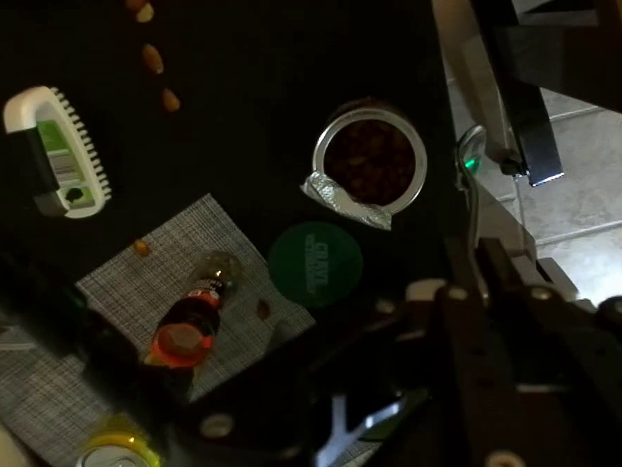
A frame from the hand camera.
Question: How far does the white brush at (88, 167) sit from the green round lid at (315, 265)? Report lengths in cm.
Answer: 20.5 cm.

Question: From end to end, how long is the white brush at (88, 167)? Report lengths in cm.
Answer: 10.7 cm.

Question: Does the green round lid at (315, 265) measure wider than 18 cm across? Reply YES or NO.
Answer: NO.

